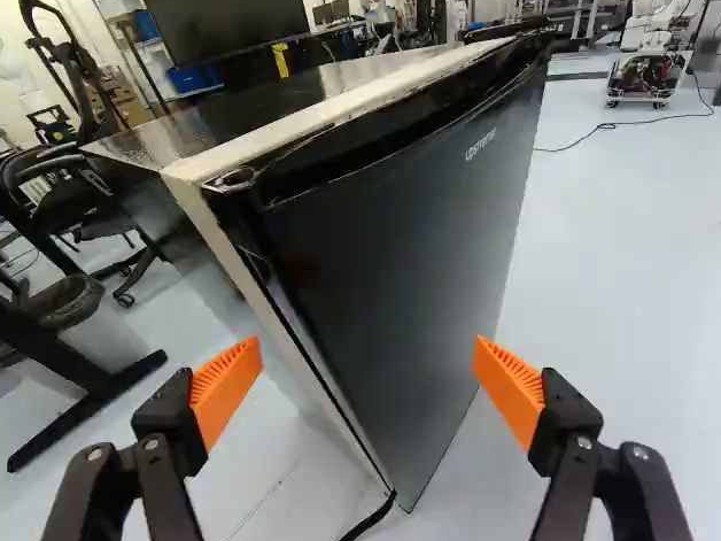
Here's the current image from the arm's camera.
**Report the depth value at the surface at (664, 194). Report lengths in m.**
1.298 metres

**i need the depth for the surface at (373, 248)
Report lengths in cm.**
19.0 centimetres

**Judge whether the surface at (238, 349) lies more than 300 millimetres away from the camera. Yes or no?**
no

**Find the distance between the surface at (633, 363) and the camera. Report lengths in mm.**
741 millimetres

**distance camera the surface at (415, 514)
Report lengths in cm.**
60.1 centimetres

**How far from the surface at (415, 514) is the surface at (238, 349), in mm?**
705 millimetres

